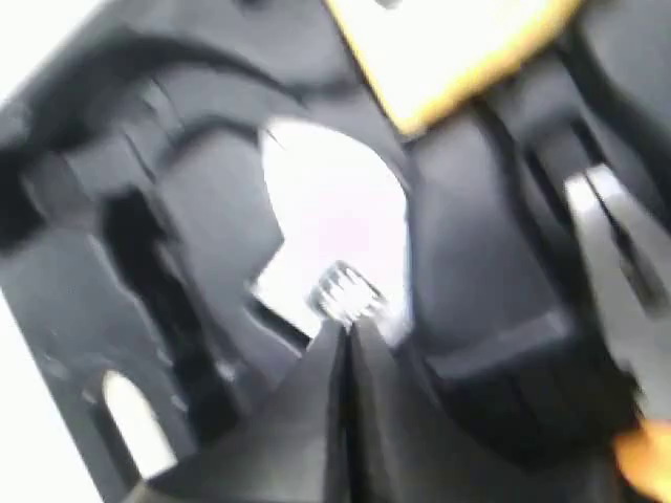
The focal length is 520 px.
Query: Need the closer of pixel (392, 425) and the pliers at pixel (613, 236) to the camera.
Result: pixel (392, 425)
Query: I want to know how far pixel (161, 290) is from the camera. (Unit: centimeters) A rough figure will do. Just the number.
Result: 18
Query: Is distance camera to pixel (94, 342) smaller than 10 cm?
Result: no
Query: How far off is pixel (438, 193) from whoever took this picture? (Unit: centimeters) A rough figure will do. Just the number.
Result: 13
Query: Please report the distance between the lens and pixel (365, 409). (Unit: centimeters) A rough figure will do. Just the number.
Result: 8
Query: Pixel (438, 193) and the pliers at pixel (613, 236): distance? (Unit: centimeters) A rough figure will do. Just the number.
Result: 4
